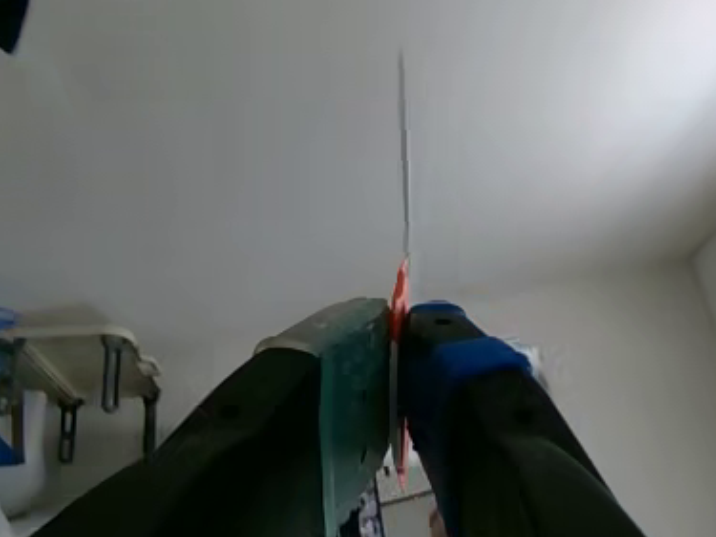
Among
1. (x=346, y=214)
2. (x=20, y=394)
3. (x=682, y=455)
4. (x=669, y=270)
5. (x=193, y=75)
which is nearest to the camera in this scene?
(x=193, y=75)

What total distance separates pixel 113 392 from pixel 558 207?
1.28 meters

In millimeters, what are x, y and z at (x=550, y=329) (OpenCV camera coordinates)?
(685, 217, 2594)

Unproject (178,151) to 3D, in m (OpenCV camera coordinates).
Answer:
(-0.350, -0.229, 1.561)

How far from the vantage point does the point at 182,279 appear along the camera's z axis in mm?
2065

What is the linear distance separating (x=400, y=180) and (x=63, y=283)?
871 mm

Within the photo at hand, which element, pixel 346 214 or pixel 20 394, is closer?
pixel 346 214

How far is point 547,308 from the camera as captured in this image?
2.62 meters

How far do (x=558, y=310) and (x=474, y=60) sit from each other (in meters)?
1.38

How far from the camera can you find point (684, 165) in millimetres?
1966

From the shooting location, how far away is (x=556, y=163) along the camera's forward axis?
185.7 cm

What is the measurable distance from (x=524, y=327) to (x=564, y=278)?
228 millimetres

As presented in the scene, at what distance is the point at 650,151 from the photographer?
1878 millimetres

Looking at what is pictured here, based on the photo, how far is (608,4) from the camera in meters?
1.35

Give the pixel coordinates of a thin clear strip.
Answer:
(403, 180)

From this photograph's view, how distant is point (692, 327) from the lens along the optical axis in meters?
2.57

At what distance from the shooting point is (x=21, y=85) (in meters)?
1.33

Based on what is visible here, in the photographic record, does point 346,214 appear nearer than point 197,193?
No
